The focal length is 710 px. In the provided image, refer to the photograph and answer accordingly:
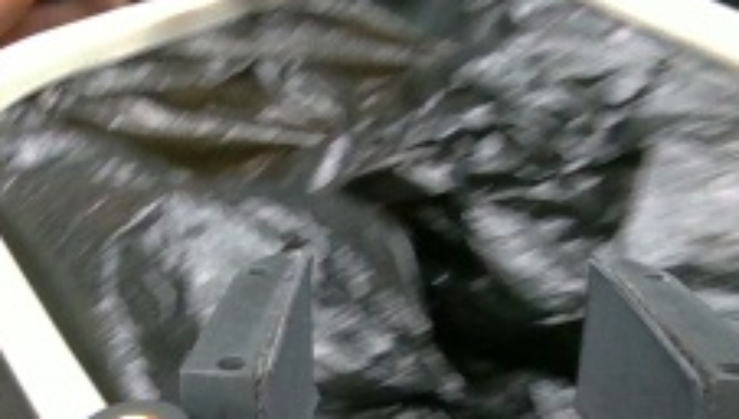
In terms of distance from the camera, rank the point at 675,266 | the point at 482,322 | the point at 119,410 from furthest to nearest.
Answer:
the point at 482,322 → the point at 675,266 → the point at 119,410

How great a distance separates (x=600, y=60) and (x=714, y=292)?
0.065 meters

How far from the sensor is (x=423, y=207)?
14.9cm

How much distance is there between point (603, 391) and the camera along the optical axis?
9.1 centimetres

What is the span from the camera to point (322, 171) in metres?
0.159

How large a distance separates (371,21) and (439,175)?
0.212ft

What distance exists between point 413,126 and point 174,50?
0.208 ft

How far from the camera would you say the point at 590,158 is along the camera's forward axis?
140mm

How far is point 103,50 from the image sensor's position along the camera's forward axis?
17.0cm

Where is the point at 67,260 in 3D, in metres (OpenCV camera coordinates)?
(-0.049, 0.008, 0.117)

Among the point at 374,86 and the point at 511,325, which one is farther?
the point at 374,86

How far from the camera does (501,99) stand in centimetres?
15.4

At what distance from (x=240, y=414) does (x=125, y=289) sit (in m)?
0.052

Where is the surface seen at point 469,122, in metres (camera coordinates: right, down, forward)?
(0.021, -0.018, 0.153)

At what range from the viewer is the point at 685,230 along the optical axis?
0.404 feet

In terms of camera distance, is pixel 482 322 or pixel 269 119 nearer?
pixel 482 322

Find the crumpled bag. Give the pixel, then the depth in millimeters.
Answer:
(613, 181), 134 millimeters

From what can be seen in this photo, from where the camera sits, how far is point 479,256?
13.9cm
